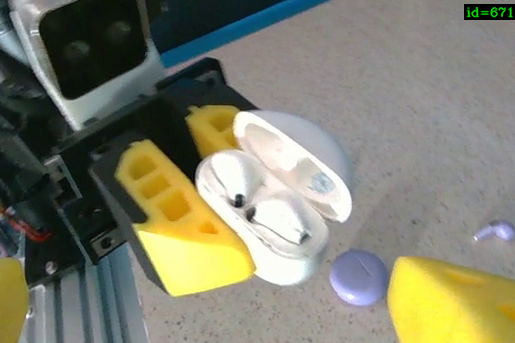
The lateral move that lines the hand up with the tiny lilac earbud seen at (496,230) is 0.261m to the right.
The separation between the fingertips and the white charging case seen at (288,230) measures 0.043m.
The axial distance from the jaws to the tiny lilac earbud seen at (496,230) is 0.237m.
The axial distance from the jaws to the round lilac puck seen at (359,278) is 0.212m.
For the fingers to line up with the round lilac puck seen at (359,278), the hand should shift 0.136m to the right.
